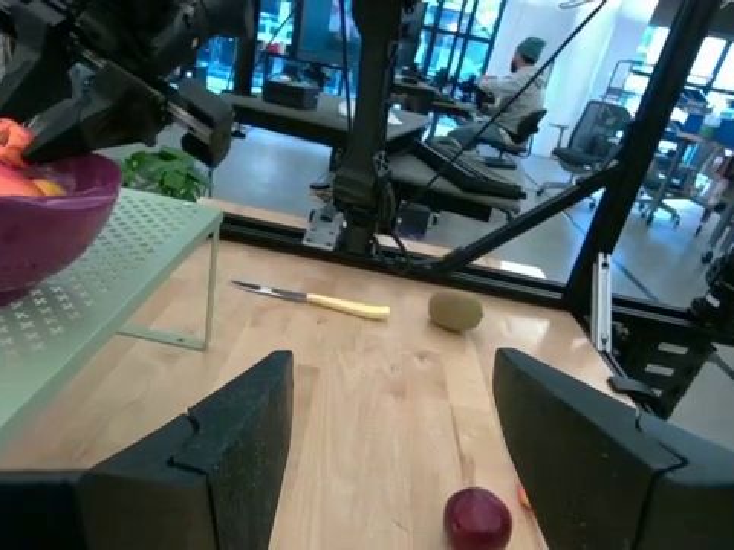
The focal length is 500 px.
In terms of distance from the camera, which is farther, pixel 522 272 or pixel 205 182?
pixel 522 272

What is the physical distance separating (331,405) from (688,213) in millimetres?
5602

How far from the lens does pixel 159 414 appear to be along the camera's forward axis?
41.5 centimetres

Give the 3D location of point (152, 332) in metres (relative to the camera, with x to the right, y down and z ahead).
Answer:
(-0.230, 0.061, 0.517)

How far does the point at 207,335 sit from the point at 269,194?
9.229 ft

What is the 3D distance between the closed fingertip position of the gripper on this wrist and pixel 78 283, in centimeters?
25.5

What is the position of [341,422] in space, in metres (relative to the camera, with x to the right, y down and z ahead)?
(-0.024, 0.137, 0.458)

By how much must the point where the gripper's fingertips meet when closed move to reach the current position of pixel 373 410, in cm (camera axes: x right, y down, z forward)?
(0.1, 11.2, 37.5)

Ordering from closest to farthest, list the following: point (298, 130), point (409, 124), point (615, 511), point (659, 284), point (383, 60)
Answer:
point (615, 511) < point (383, 60) < point (298, 130) < point (409, 124) < point (659, 284)

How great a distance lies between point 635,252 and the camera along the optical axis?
391.7 cm

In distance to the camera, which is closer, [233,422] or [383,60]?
[233,422]

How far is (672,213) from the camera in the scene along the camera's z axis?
4.98 meters

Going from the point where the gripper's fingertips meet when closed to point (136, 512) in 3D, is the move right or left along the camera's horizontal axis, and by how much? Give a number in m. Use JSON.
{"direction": "left", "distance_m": 0.026}

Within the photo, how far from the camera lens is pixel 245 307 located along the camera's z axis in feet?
1.99

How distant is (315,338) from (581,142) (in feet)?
16.25

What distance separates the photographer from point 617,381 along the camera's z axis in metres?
0.63

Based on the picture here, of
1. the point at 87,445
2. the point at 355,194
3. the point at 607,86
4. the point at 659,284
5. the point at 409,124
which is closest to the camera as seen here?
the point at 87,445

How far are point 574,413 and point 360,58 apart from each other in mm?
654

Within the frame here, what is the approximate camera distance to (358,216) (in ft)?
2.56

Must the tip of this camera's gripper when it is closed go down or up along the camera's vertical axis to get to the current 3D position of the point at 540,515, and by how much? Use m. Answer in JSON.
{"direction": "down", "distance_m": 0.022}

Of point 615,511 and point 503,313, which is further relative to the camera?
point 503,313

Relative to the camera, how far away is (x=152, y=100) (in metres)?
0.29

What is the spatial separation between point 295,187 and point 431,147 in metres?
2.28

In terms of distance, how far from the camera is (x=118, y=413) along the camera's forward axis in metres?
0.41

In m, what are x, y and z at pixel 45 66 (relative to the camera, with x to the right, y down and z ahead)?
(-0.196, -0.127, 0.290)

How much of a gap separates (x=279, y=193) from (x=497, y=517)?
10.194 ft

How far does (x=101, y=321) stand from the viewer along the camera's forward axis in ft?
0.86
